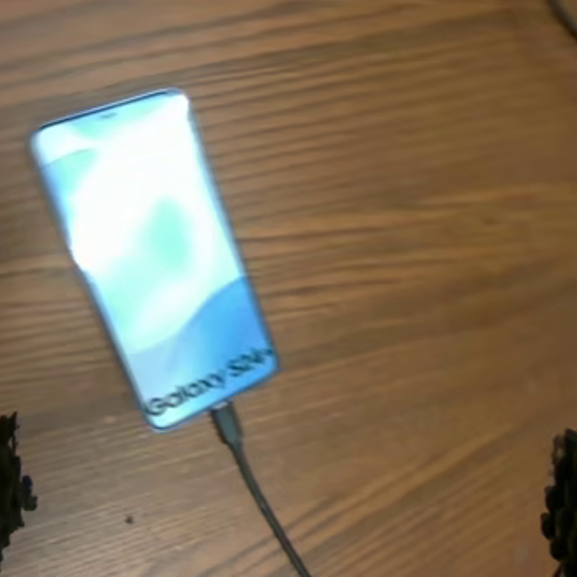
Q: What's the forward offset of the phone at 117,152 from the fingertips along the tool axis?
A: roughly 7.6 inches
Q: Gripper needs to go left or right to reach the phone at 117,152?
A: left
